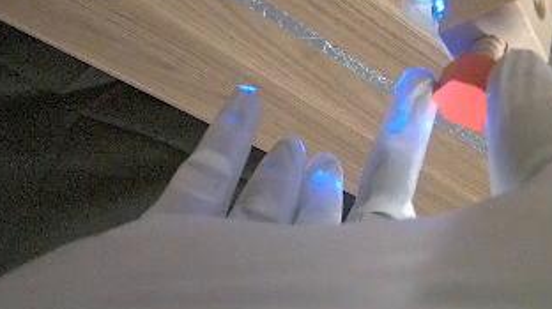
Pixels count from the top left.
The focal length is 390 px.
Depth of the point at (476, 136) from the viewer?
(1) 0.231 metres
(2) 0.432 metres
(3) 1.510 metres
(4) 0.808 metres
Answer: 2
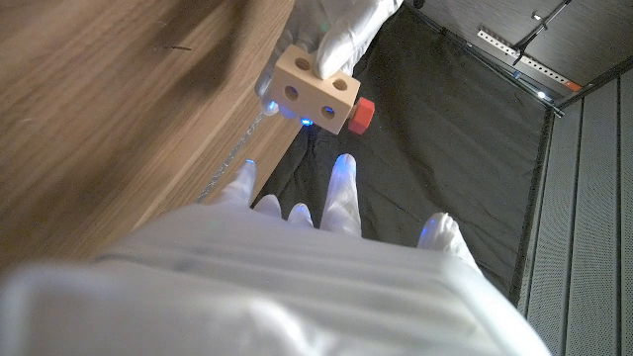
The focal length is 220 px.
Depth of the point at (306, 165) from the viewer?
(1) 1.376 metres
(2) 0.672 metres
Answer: 2
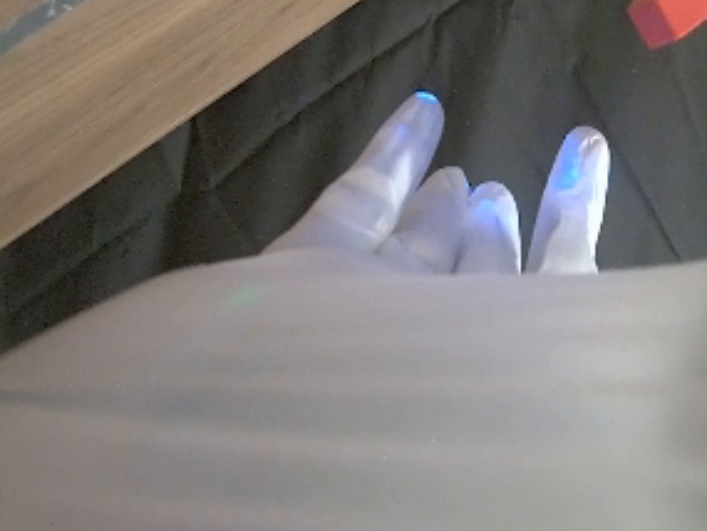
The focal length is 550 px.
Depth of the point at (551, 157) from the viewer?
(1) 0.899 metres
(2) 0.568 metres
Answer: 2
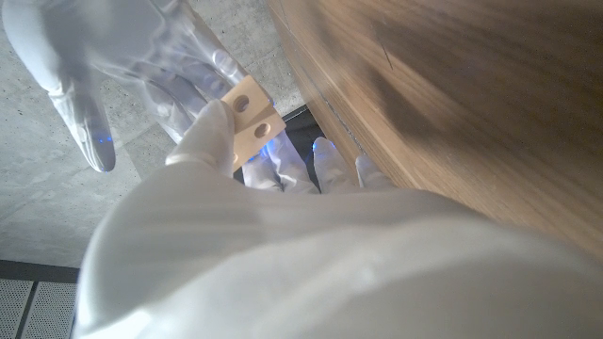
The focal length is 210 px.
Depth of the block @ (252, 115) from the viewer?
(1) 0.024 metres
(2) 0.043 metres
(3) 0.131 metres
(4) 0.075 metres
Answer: 3
